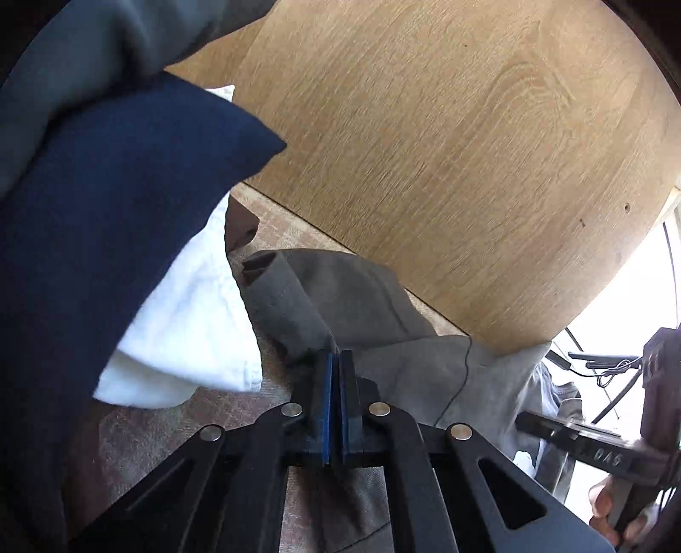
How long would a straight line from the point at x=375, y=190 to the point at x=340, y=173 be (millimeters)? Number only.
25
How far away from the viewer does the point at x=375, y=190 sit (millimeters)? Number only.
159
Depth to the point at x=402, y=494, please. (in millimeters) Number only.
42
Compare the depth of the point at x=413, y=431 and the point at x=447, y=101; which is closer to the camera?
point at x=413, y=431
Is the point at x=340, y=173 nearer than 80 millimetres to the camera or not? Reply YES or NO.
NO.
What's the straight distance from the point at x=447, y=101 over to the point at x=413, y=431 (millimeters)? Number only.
163
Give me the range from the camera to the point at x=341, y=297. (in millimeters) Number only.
155
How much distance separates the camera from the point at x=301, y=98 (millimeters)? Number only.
131
